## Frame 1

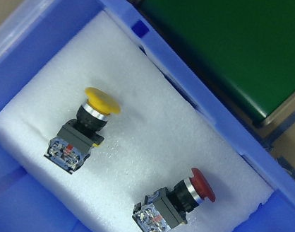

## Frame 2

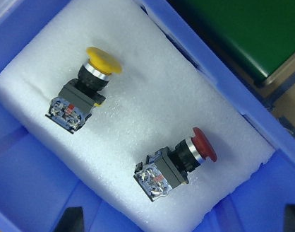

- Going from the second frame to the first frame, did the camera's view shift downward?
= no
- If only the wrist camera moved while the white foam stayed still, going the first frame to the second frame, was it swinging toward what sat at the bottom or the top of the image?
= the bottom
